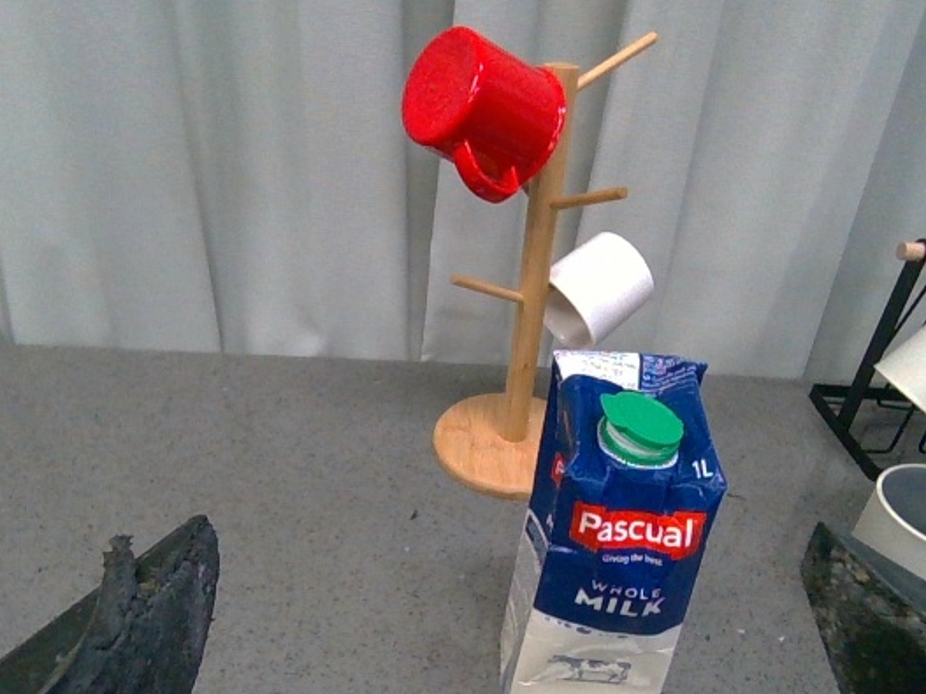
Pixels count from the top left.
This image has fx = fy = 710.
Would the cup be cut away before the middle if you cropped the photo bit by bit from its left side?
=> no
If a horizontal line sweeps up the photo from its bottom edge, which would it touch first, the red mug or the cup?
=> the cup
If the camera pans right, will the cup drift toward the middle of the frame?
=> yes
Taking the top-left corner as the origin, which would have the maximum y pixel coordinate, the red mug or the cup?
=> the cup
